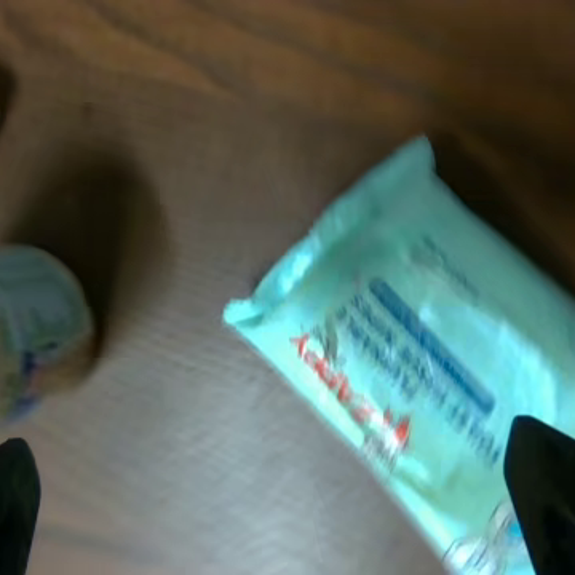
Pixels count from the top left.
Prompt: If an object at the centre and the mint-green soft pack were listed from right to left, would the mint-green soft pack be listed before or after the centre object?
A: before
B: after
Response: A

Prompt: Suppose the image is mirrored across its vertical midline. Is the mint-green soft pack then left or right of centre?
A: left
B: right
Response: A

